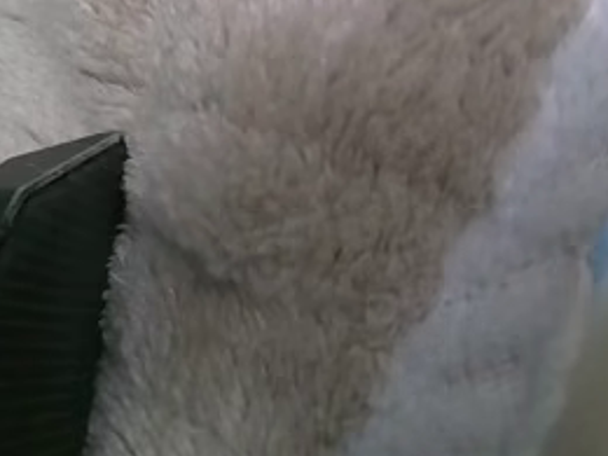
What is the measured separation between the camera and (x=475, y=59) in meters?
0.070

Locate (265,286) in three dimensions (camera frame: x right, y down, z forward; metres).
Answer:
(-0.003, 0.005, 0.079)

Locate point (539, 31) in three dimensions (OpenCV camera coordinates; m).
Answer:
(0.018, -0.015, 0.068)

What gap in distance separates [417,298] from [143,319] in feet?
0.089

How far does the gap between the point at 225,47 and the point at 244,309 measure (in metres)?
0.023

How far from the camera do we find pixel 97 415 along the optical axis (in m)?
0.086

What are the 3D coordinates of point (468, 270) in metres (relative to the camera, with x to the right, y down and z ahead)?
(0.013, 0.003, 0.071)

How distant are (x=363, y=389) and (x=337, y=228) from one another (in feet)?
0.041

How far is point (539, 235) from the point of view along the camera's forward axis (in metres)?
0.073

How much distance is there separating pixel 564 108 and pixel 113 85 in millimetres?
49

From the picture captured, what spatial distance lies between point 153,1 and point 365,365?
1.67 inches

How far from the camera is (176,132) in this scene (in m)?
0.086

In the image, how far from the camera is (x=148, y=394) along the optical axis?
84 mm

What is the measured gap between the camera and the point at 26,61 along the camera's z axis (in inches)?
4.15

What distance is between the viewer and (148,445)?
0.083m

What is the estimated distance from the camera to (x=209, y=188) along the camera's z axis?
0.083 m

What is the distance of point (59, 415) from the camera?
78mm
